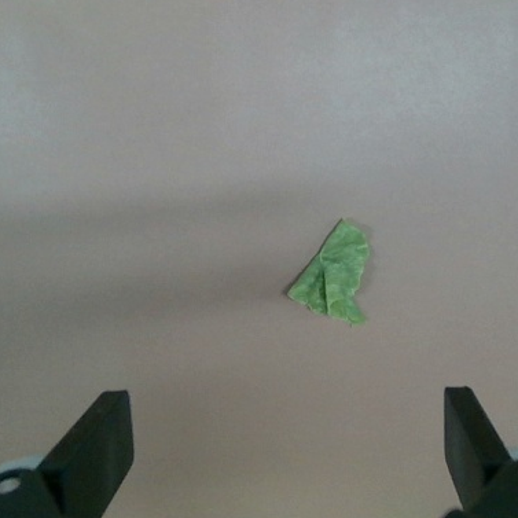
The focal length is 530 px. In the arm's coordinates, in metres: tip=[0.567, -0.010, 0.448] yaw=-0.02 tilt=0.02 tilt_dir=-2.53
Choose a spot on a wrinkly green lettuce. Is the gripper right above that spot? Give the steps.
Wrinkly green lettuce: at (333, 275)
Spot straight below the gripper: (317, 205)
Error right in the picture ~ 0.017 m
Error up in the picture ~ -0.081 m
Picture right, in the arm's axes = (cos(yaw), sin(yaw)) = (cos(-0.02), sin(-0.02)) = (1.000, -0.020)
Picture up, in the arm's axes = (-sin(yaw), cos(yaw)) = (0.020, 1.000)
Move = error right * picture right + error up * picture up = 0.017 * (1.000, -0.020) + (-0.081) * (0.020, 1.000) = (0.015, -0.081) m
New position = tip + move = (0.567, -0.010) + (0.015, -0.081) = (0.582, -0.091) m
Length of the move = sqrt(0.015**2 + (-0.081)**2) = 0.082 m
Lined up (within 0.02 m)? 0.082 >= 0.02, so no
